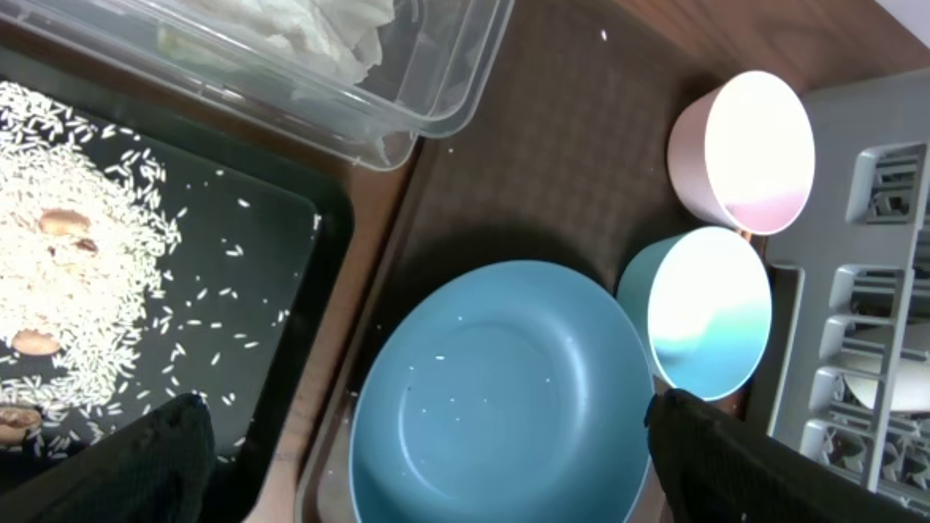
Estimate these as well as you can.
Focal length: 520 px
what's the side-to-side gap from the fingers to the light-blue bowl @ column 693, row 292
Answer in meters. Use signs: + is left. -0.205
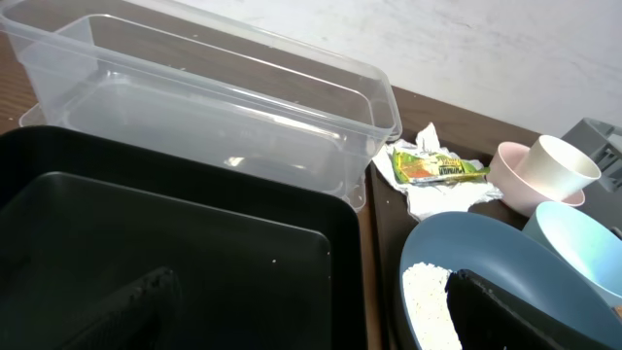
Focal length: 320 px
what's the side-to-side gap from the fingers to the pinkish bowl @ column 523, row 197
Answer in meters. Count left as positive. -0.260
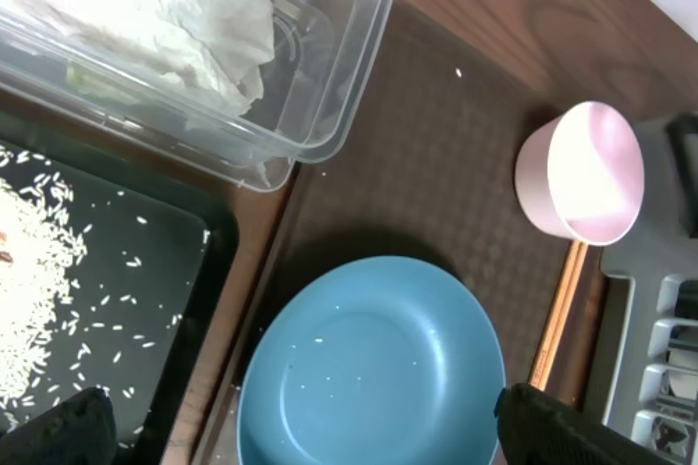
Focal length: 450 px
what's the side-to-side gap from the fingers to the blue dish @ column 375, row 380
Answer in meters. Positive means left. -0.055
